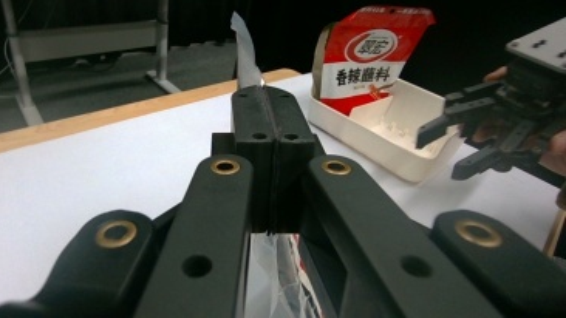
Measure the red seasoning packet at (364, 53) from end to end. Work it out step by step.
Actual size ≈ 17.5 cm
Edges: (331, 107), (394, 6)
Size in the image = sqrt((394 - 331)^2 + (107 - 6)^2) = 119 px
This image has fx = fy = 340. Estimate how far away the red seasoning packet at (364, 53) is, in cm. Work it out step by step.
Depth = focal length * actual size / size in the image = 340 * 17.5 / 119 = 50.0 cm
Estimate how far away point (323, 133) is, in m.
0.57
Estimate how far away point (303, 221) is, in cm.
8.9
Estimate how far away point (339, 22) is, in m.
0.48
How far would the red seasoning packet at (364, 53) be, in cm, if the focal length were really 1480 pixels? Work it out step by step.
Depth = focal length * actual size / size in the image = 1480 * 17.5 / 119 = 217.6 cm
